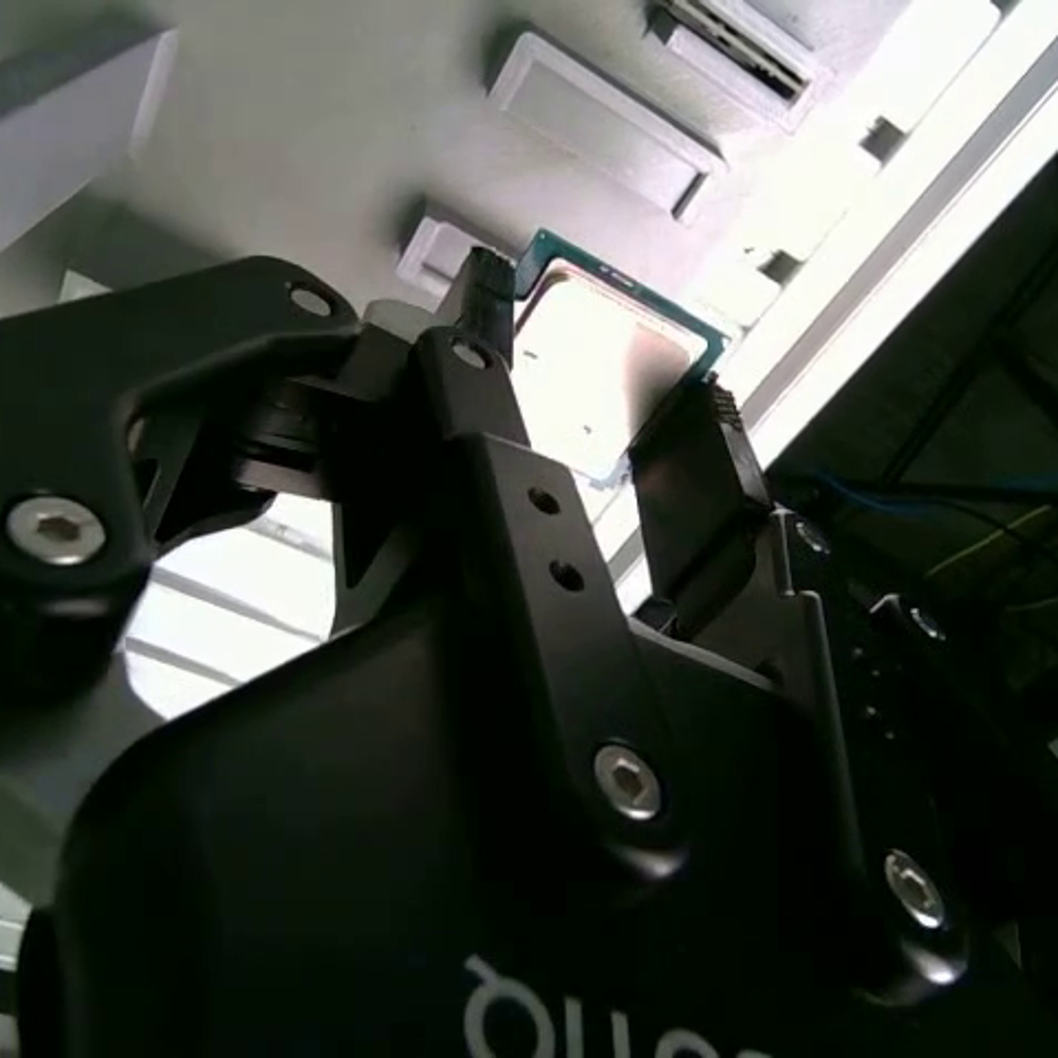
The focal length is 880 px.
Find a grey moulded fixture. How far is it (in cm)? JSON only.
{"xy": [547, 89], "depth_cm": 19.7}
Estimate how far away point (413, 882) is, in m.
0.061
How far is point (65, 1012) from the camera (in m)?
0.051
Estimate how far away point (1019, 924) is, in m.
0.095
